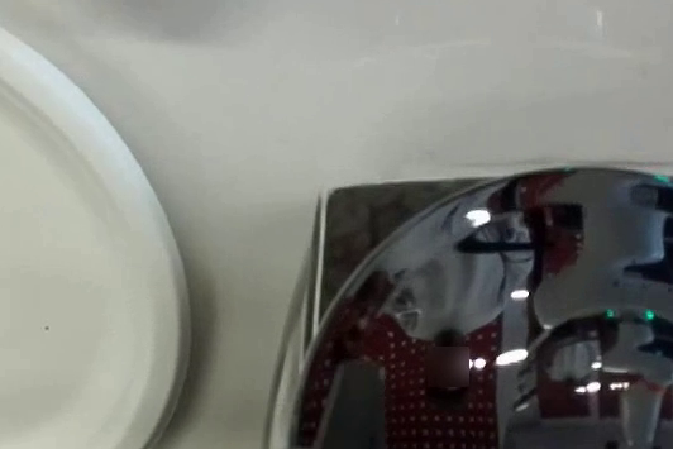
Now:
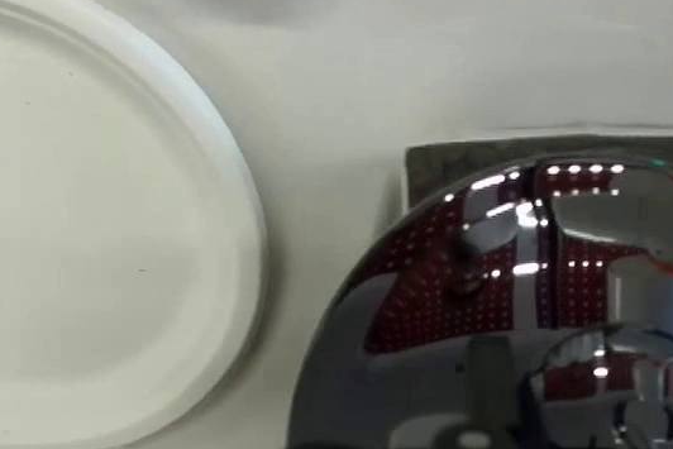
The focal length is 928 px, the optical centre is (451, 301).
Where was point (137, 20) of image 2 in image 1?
[32, 34]
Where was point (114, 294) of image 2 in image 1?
[15, 354]
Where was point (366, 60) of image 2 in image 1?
[304, 84]
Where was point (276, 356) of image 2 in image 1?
[208, 428]
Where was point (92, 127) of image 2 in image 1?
out of view
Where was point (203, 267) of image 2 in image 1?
[116, 325]
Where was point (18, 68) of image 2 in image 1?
out of view
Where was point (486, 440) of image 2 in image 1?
on the gripper
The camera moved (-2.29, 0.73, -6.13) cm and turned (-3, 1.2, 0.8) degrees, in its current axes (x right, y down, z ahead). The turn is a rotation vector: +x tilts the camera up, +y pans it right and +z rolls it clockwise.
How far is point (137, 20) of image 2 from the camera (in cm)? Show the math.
In image 1: (32, 34)
Lens distortion: small
Corrected for the turn = (32, 34) rotated by (3, -1.2, -0.8) degrees = (-3, -16)
Disparity in x = -3 - 137 = -140 px
Pixels from centre = -3 - 451 = -454 px
Depth = (focal length * move right - pixels from centre * move ahead) / disparity = (928 * (-2.29) - (-454) * (-6.13)) / (-140) = (-2125.12 - 2783.02) / (-140) = -4908.14 / (-140) = 35.1 cm
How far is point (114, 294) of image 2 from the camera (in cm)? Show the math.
In image 1: (15, 354)
Lens distortion: small
Corrected for the turn = (15, 354) rotated by (3, -1.2, -0.8) degrees = (-8, 312)
Disparity in x = -8 - 114 = -122 px
Pixels from centre = -8 - 451 = -459 px
Depth = (focal length * move right - pixels from centre * move ahead) / disparity = (928 * (-2.29) - (-459) * (-6.13)) / (-122) = (-2125.12 - 2813.67) / (-122) = -4938.79 / (-122) = 40.5 cm
